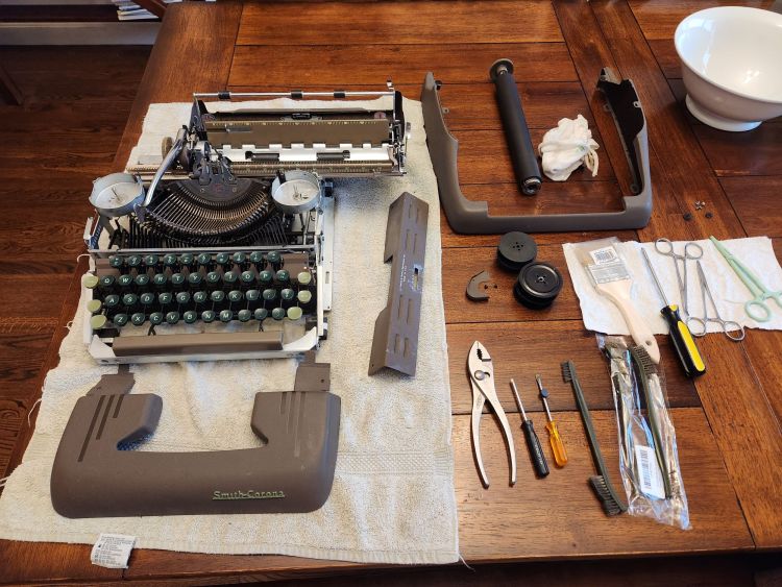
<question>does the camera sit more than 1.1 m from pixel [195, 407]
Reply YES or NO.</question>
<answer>NO.</answer>
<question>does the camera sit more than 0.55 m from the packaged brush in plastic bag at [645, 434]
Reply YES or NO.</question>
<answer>YES.</answer>
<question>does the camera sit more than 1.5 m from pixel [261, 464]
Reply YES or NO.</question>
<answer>NO.</answer>
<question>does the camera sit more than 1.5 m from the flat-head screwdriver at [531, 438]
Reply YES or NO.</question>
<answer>NO.</answer>
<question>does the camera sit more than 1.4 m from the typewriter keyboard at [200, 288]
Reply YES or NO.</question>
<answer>NO.</answer>
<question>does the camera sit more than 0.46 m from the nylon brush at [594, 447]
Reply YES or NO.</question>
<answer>YES.</answer>
